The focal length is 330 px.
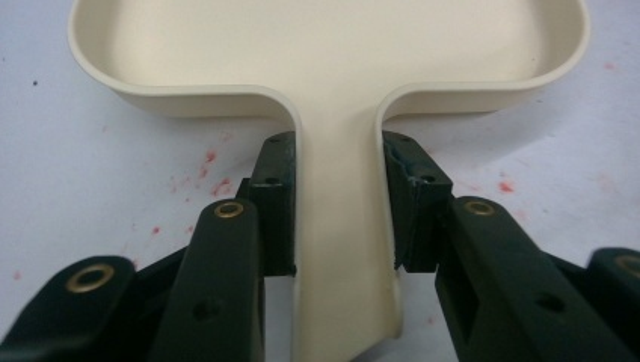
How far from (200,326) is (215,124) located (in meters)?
0.100

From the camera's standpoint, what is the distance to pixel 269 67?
0.119 meters

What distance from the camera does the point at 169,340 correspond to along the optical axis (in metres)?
0.044

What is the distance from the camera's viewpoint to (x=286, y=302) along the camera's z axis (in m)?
0.103

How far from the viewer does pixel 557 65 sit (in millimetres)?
100

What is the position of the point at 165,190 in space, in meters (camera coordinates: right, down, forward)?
(-0.060, 0.004, 0.126)

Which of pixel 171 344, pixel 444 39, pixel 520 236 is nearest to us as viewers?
pixel 171 344

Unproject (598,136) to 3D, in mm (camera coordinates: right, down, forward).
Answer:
(101, -16, 118)

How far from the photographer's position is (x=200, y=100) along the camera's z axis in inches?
3.84

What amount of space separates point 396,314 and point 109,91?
0.484 ft

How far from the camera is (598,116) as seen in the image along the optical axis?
0.120 metres

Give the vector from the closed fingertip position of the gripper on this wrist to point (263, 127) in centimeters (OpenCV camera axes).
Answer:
(-2.7, -1.6, 1.9)

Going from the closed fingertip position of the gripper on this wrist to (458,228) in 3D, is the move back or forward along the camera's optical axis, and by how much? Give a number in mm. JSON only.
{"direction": "back", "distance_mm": 40}

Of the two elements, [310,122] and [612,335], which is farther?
[310,122]

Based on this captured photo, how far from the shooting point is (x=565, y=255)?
0.108 metres

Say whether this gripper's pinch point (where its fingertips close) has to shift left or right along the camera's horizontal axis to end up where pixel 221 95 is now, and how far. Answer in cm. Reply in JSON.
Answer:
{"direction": "left", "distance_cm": 3.3}

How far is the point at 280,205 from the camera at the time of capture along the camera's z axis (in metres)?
0.075

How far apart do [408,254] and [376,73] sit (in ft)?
0.218

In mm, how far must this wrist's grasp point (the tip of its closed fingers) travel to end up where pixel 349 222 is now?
19

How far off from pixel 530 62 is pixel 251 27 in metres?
0.101

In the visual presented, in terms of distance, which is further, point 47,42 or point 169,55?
point 47,42

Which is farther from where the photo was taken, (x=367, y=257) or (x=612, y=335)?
(x=367, y=257)

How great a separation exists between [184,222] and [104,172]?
0.043 meters

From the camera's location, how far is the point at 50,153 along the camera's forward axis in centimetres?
13.7

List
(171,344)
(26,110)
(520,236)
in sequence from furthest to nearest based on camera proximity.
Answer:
(26,110) → (520,236) → (171,344)

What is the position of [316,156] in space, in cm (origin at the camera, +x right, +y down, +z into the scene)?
(-0.1, -0.8, 10.6)

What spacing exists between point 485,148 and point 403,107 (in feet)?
0.134
